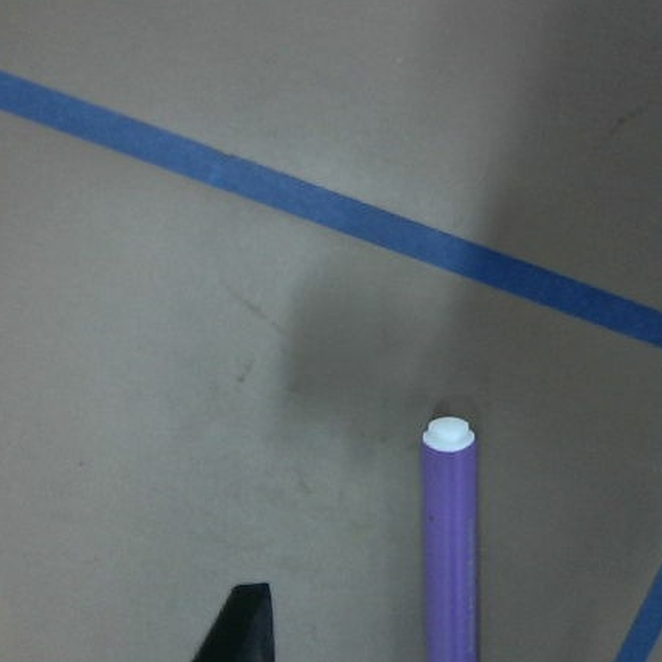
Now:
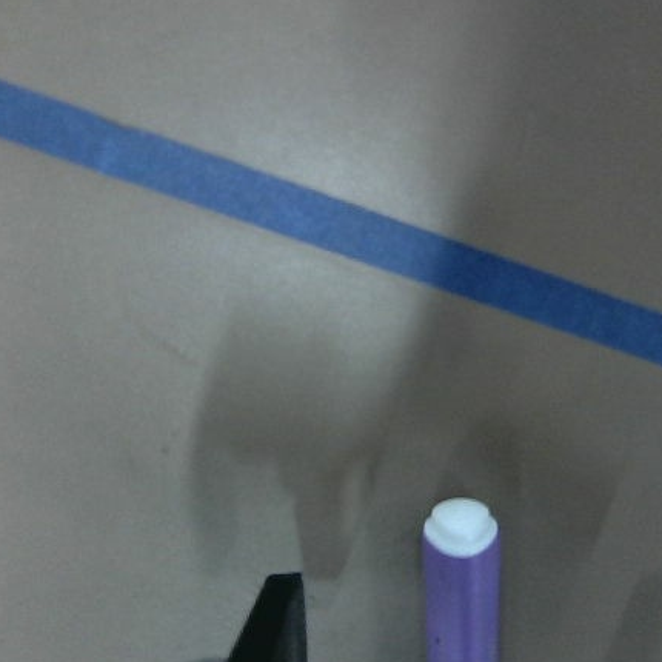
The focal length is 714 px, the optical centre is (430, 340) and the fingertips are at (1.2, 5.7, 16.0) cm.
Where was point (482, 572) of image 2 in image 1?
[463, 467]
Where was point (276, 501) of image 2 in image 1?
[325, 417]
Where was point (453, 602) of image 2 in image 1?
[443, 485]
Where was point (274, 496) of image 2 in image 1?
[324, 413]
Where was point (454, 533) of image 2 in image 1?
[444, 439]
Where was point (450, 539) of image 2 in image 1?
[441, 443]
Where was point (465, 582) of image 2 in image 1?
[451, 473]
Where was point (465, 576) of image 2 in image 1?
[451, 469]
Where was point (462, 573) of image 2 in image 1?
[449, 467]
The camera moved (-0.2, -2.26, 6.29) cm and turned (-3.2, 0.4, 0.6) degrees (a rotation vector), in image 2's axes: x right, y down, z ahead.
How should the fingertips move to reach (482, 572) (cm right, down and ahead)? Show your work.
Match in image 1: (463, 467)
Lens distortion: small
Without the rotation = (463, 467) rotated by (3.2, -0.4, -0.6) degrees = (459, 426)
Shift in y = 426 - 572 = -146 px
Pixels from centre = 426 - 340 = 86 px
Depth = (focal length * move down - pixels from centre * move ahead) / shift = (714 * (-2.26) - 86 * 6.29) / (-146) = (-1613.64 - 540.94) / (-146) = -2154.58 / (-146) = 14.8 cm
Right of the camera = (x - centre x) * depth / focal length = (482 - 430) * 14.8 / 714 = 1.1 cm
Down from the camera = (y - centre y) * depth / focal length = (572 - 340) * 14.8 / 714 = 4.8 cm
From the fingertips = (right, down, depth) - fingertips = (1.1, 4.8, 14.8) - (1.2, 5.7, 16.0) = (-0.1, -0.9, -1.2) cm
Would the fingertips close on that exact spot? maybe
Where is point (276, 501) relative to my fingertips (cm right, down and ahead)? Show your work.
Match in image 1: (325, 417)
Lens distortion: small
Without the rotation = (325, 417) rotated by (3.2, -0.4, -0.6) degrees = (321, 378)
Shift in y = 378 - 501 = -123 px
Pixels from centre = 378 - 340 = 38 px
Depth = (focal length * move down - pixels from centre * move ahead) / shift = (714 * (-2.26) - 38 * 6.29) / (-123) = (-1613.64 - 239.02) / (-123) = -1852.66 / (-123) = 15.1 cm
Right of the camera = (x - centre x) * depth / focal length = (276 - 430) * 15.1 / 714 = -3.3 cm
Down from the camera = (y - centre y) * depth / focal length = (501 - 340) * 15.1 / 714 = 3.4 cm
From the fingertips = (right, down, depth) - fingertips = (-3.3, 3.4, 15.1) - (1.2, 5.7, 16.0) = (-4.5, -2.3, -0.9) cm
Would the fingertips close on that exact spot? no
